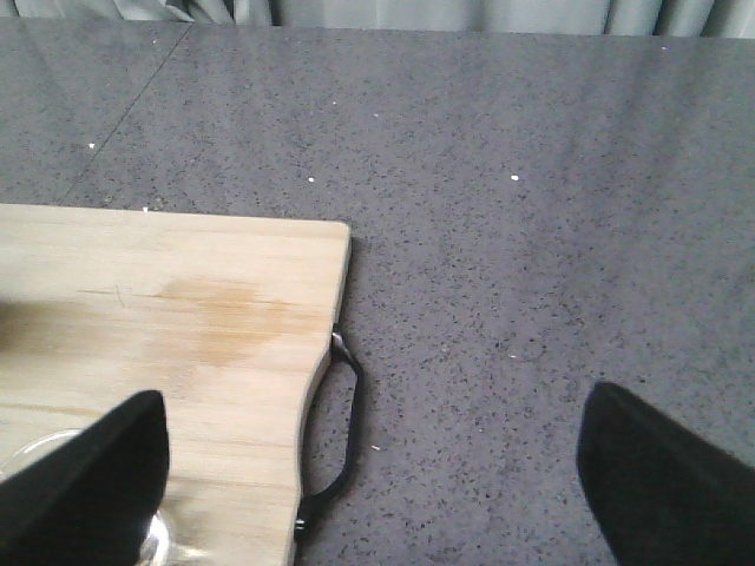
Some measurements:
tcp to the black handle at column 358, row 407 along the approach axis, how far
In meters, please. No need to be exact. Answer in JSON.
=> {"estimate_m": 0.15}
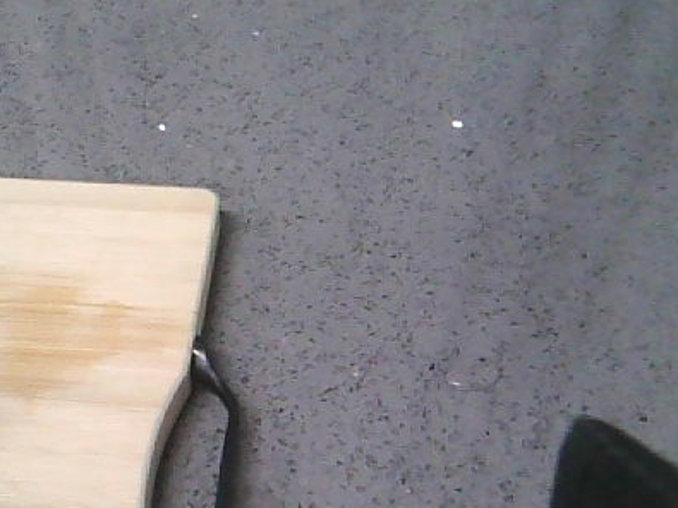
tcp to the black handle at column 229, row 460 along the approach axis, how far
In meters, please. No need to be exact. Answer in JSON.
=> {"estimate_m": 0.15}
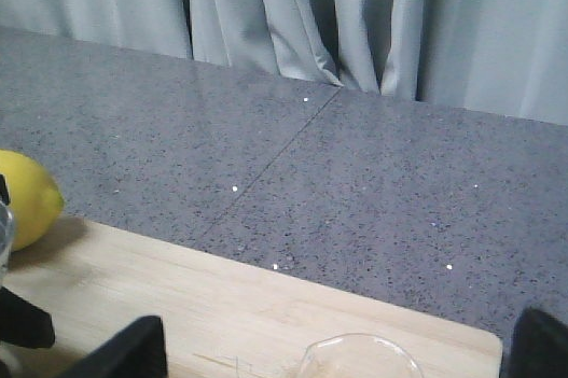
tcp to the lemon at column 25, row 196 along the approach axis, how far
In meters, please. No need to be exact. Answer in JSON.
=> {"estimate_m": 0.20}
